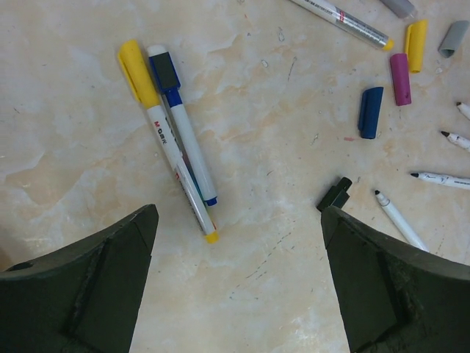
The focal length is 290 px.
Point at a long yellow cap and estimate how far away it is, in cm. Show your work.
Location: (129, 55)
Edge pixels: (124, 43), (149, 107)
Apparent size = √((149 − 124)² + (107 − 43)²) = 69 px
True size ≈ 4.1 cm
Distance = focal length × true size / apparent size = 290 × 4.1 / 69 = 17.2 cm
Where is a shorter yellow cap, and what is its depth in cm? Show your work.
Location: (415, 40)
Edge pixels: (411, 72), (418, 22)
Apparent size = √((418 − 411)² + (72 − 22)²) = 50 px
True size ≈ 4.0 cm
Distance = focal length × true size / apparent size = 290 × 4.0 / 50 = 23.2 cm
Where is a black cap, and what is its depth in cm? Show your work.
Location: (336, 196)
Edge pixels: (328, 190), (344, 203)
Apparent size = √((344 − 328)² + (203 − 190)²) = 21 px
True size ≈ 1.5 cm
Distance = focal length × true size / apparent size = 290 × 1.5 / 21 = 20.7 cm
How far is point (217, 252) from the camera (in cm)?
21.1
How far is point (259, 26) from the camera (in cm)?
20.7
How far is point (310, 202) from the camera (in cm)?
22.9
